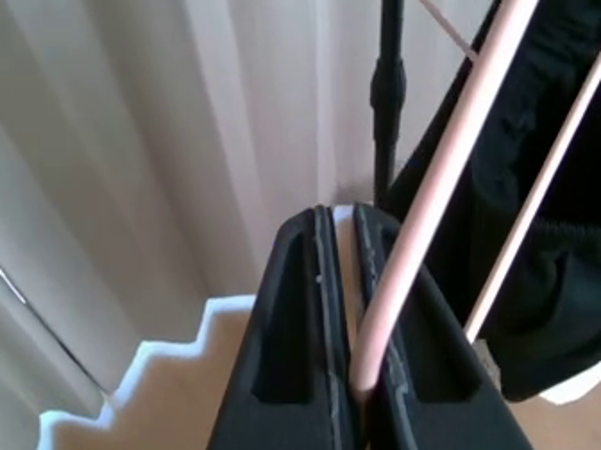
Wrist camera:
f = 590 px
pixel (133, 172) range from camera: 0.898 metres
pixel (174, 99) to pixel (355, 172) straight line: 0.516 metres
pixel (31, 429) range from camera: 1.138 metres
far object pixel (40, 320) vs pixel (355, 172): Pixel (355, 172)
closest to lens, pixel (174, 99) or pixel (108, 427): Pixel (174, 99)
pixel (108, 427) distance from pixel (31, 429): 0.148 metres
